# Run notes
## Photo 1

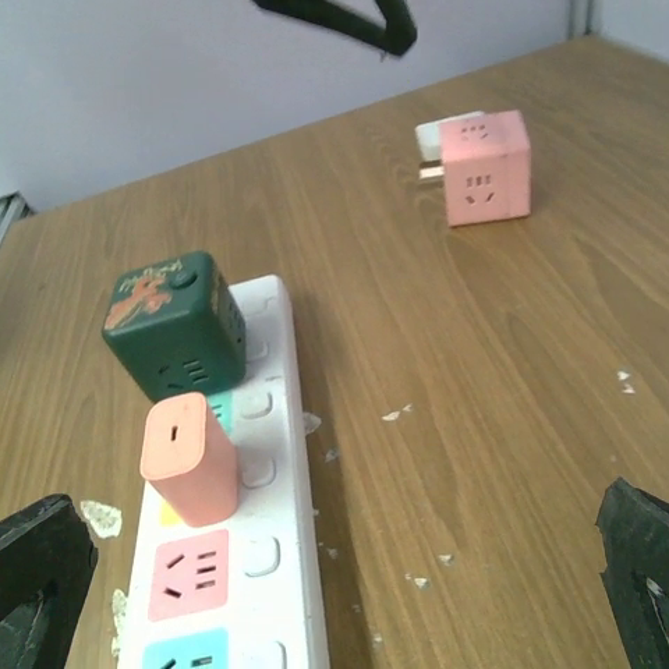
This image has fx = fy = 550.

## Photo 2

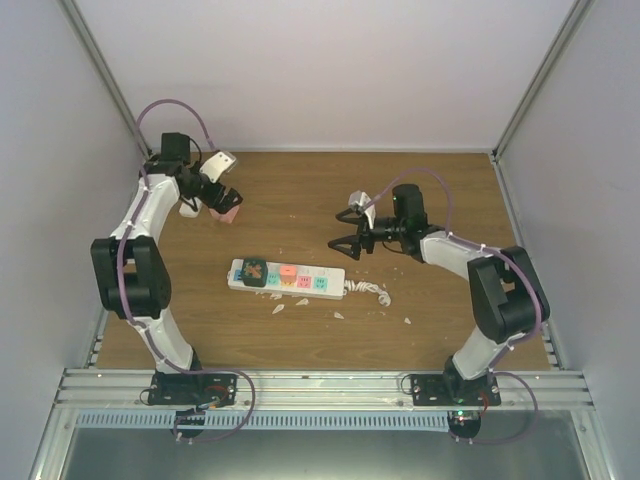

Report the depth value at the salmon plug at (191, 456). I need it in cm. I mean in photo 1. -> ~21.9 cm
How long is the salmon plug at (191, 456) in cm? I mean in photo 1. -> ~5.9 cm
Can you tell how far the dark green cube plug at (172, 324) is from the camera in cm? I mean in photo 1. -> ~26.6 cm
